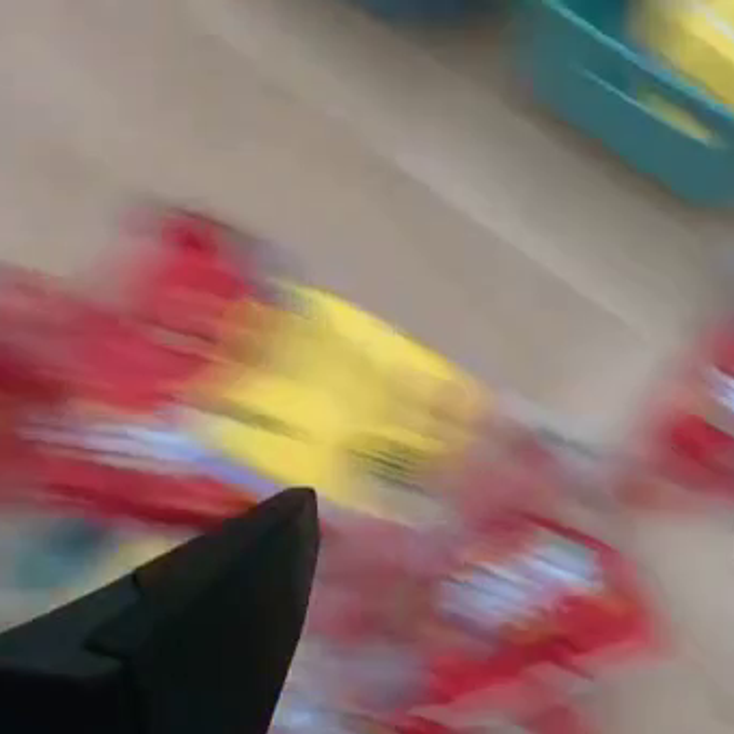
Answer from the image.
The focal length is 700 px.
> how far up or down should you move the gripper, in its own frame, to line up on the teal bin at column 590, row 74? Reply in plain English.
For the arm to point straight at the teal bin at column 590, row 74, its up/down shift in the gripper's own frame is 7 centimeters up.
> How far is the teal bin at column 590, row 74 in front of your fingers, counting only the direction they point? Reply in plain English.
Measured along the approach axis, the fingertips are short of the teal bin at column 590, row 74 by 18 centimeters.
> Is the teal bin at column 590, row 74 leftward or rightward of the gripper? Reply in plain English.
In the photo, the teal bin at column 590, row 74 is found to the right of the gripper.
